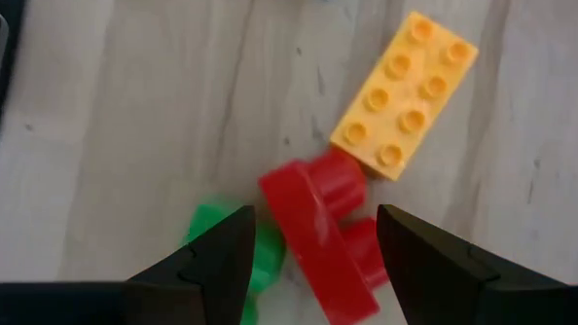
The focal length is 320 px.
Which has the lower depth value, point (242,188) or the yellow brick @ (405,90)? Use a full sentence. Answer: In the depth comparison of point (242,188) and the yellow brick @ (405,90), the closer one is the yellow brick @ (405,90).
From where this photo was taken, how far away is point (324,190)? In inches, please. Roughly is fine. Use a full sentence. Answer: The camera is separated from point (324,190) by 5 inches.
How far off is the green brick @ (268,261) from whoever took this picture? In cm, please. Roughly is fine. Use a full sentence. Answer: The estimated depth of the green brick @ (268,261) from the camera is 12 centimeters.
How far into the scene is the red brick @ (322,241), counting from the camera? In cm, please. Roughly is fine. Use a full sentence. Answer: In camera coordinates, the red brick @ (322,241) has a depth of 11 centimeters.
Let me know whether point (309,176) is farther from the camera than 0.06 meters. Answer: Yes
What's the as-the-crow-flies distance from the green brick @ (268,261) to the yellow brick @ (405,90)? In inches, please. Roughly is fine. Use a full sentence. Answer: From the green brick @ (268,261) to the yellow brick @ (405,90) it is 3 inches.
